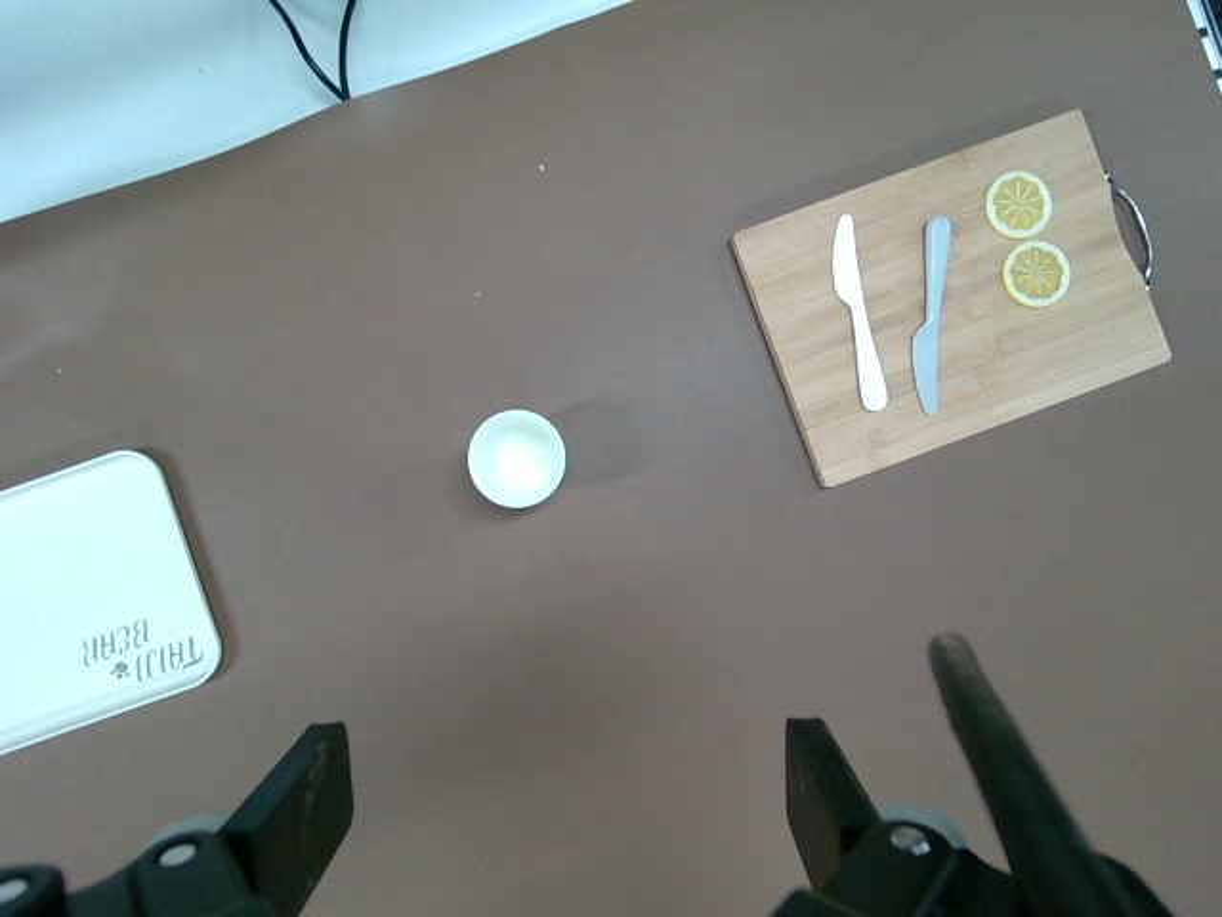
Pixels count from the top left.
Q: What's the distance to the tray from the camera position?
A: 656mm
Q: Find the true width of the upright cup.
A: 78mm
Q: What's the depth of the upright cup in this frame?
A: 590mm
